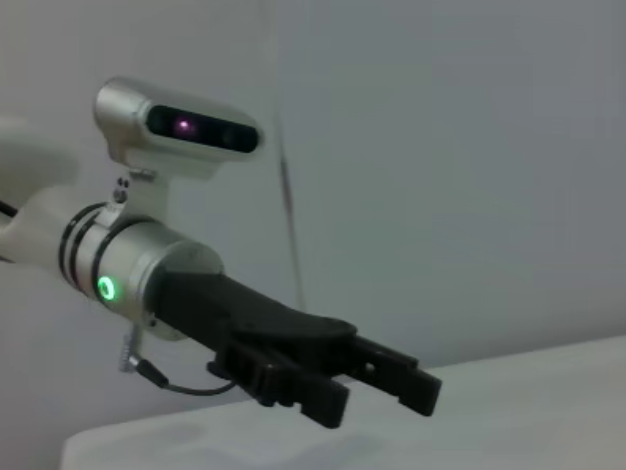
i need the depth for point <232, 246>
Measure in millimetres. 822 mm from the camera.
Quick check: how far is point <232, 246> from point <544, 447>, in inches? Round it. I get 13 in.
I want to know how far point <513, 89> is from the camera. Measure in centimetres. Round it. It's about 86 cm away.
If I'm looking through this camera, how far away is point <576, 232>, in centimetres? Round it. 90 cm.
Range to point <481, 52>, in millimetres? Depth: 845 mm.
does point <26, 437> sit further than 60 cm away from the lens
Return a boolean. True
